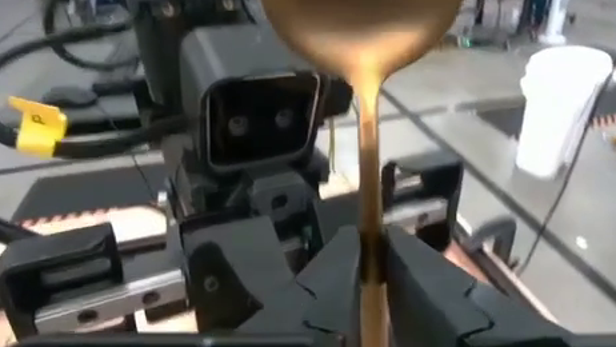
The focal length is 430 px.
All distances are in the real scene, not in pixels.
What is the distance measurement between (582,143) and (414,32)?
277.7cm

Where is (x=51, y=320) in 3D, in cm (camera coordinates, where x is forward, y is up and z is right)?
(14.3, -4.7, -8.1)

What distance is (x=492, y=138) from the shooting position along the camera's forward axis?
8.883 feet

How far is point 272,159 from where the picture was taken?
17.8 centimetres

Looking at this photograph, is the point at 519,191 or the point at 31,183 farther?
the point at 31,183

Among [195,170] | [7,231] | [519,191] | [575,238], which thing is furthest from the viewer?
[519,191]

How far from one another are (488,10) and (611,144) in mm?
2741

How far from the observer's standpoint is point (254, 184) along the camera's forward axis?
169mm

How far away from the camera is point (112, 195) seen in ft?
7.492

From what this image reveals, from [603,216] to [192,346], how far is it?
2.437m

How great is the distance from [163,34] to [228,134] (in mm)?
72

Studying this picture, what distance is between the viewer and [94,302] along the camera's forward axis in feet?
0.485

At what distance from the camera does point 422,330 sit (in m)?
0.078

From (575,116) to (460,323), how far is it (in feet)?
7.769

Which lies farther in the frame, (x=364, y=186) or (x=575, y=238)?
(x=575, y=238)

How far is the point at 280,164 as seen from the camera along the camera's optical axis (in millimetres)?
180

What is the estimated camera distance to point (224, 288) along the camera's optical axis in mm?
147

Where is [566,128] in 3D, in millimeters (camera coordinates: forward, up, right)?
(2087, 224, 1296)

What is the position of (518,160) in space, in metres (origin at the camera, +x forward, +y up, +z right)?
(2.415, 0.073, 1.209)

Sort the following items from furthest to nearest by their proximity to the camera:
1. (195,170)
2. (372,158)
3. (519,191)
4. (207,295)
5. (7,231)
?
(519,191), (7,231), (195,170), (207,295), (372,158)

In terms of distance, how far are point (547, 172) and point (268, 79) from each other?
8.216 feet

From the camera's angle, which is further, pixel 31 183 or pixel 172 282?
pixel 31 183

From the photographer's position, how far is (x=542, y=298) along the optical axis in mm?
1619
